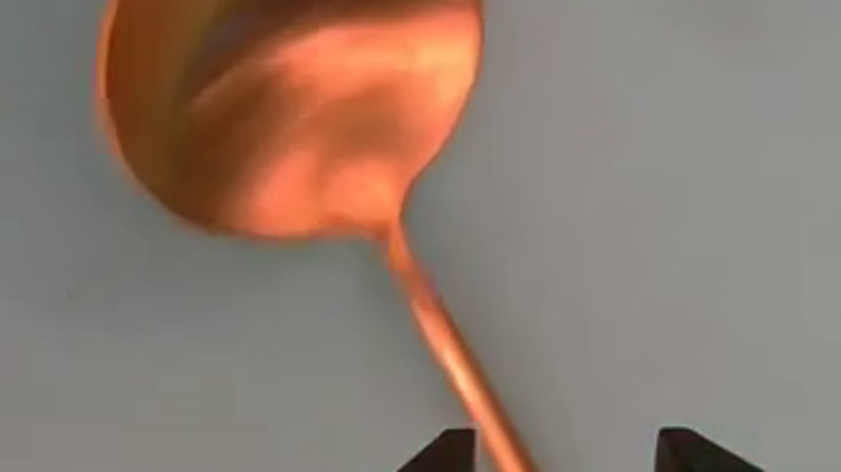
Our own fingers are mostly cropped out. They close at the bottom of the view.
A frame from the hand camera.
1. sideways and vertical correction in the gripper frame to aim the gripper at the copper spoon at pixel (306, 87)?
left: 3.4 cm and up: 4.7 cm
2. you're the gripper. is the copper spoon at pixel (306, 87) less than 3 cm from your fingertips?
no
